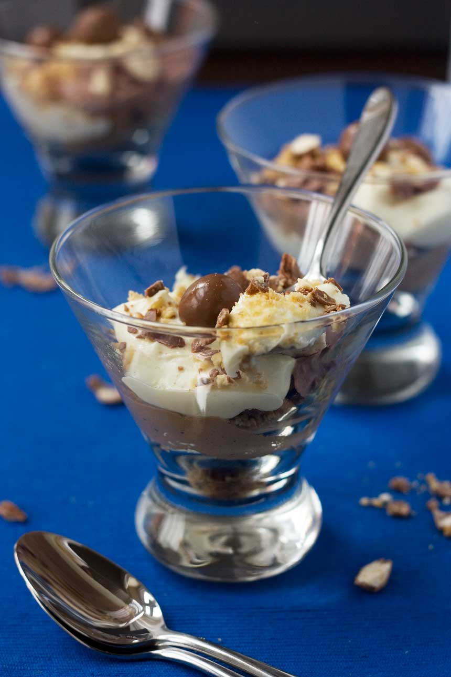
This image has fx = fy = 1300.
In terms of depth, which comes first from the camera: the spoon in dessert glass seen at (352, 172) or the glass dessert cup seen at (242, 422)?
Answer: glass dessert cup
What is the depth value of the whipped cream layer seen at (225, 355)? Use inches. Leave out the unit.
Answer: 13.6
How long is the whipped cream layer seen at (225, 355) in reality? Use inches. Leave out the unit.
Answer: 2.5
Measure the glass dessert cup seen at (242, 422) for me, longest side. Use inches. Leave out the unit.
Answer: 4.6
how wide the layered parfait dessert seen at (232, 361) is? Use inches. Leave out the unit.
Answer: 2.5
